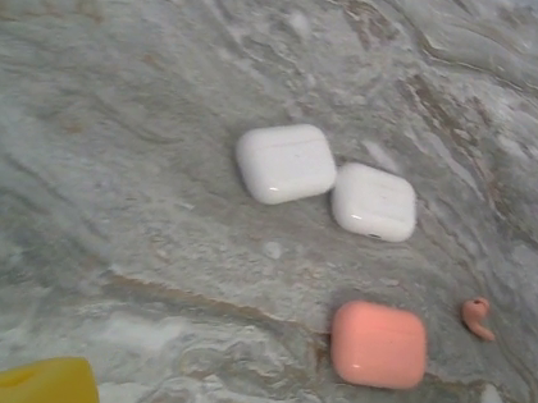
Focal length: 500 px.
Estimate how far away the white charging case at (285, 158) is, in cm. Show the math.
True size ≈ 4.3 cm
Edges: (278, 126), (294, 199)
Size in pixels = sqrt((294 - 278)^2 + (199 - 126)^2) = 75 px
Distance = focal length * true size / size in pixels = 500 * 4.3 / 75 = 28.7 cm
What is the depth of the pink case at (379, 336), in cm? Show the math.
True size ≈ 4.3 cm
Edges: (373, 385), (384, 306)
Size in pixels = sqrt((384 - 373)^2 + (385 - 306)^2) = 80 px
Distance = focal length * true size / size in pixels = 500 * 4.3 / 80 = 26.9 cm
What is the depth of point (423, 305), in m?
0.328
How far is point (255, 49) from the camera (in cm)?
33.0
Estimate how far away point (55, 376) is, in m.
0.083
